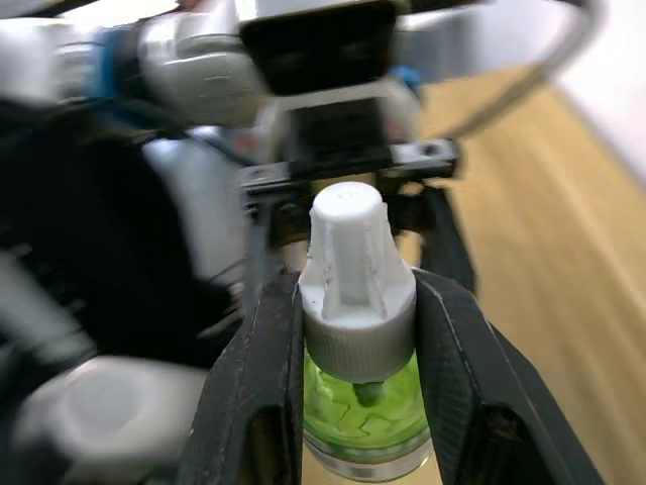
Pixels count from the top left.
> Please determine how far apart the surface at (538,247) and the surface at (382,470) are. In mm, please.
279
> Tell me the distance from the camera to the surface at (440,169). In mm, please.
137
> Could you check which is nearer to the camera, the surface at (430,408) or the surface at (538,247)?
surface at (430,408)
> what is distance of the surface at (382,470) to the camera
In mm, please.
97
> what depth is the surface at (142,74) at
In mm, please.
223
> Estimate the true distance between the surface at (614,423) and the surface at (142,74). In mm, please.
335
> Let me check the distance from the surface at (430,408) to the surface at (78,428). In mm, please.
327
